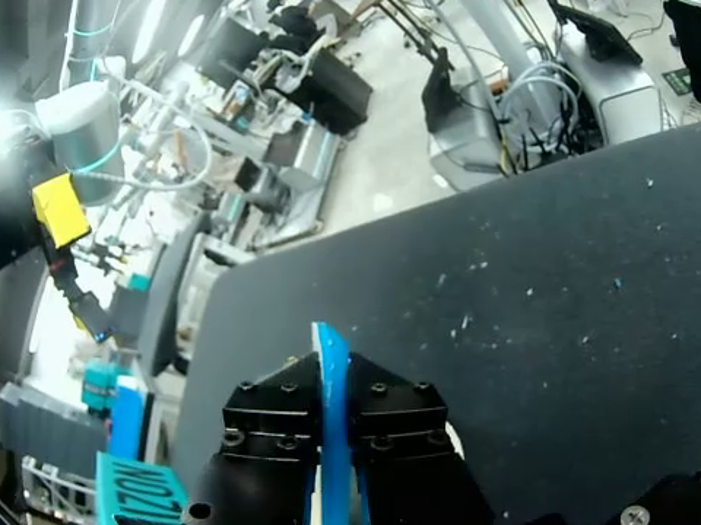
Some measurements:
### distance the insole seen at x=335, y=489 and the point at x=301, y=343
Roughly 8.5 inches.

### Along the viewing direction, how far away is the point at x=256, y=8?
Roughly 137.1 inches.

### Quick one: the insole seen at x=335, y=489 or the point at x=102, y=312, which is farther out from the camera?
The point at x=102, y=312.

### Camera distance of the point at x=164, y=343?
Roughly 38.6 inches.

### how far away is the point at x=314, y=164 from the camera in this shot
Roughly 74.1 inches.

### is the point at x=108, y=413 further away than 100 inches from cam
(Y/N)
N.

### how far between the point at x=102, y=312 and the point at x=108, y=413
Roughly 69.7 inches.

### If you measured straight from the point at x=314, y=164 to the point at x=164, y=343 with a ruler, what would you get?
Roughly 54.4 inches.

